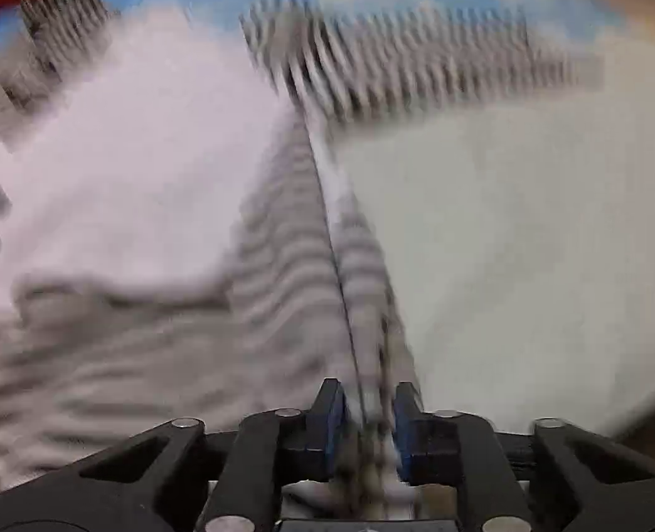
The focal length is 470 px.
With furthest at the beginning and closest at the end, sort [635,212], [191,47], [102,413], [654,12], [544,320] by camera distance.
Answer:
1. [654,12]
2. [191,47]
3. [635,212]
4. [544,320]
5. [102,413]

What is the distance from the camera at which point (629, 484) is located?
5.6 centimetres

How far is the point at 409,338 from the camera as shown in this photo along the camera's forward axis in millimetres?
248

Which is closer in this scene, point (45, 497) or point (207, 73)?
point (45, 497)

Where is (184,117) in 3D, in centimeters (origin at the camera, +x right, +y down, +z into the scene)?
(-12.6, -12.9, 38.3)

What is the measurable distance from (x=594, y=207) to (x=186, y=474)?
0.344 metres

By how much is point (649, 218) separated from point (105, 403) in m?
0.399

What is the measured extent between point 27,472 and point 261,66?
40.8cm

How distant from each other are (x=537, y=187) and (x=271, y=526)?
33.2cm

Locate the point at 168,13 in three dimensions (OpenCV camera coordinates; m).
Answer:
(-0.240, -0.369, 0.591)

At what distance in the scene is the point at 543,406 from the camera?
0.221 meters

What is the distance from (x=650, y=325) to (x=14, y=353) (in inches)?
15.59

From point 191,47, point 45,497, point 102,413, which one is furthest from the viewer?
point 191,47

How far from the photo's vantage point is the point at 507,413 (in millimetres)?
219

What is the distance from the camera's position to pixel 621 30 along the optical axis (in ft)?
1.912

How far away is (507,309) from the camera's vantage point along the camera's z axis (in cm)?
25.9

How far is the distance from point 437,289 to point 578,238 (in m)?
0.120

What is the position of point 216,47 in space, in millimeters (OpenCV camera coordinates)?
(-129, -245, 481)

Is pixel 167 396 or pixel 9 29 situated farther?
pixel 9 29

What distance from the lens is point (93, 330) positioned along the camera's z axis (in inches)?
9.59

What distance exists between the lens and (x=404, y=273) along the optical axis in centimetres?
27.6

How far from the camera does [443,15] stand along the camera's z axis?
0.562 m
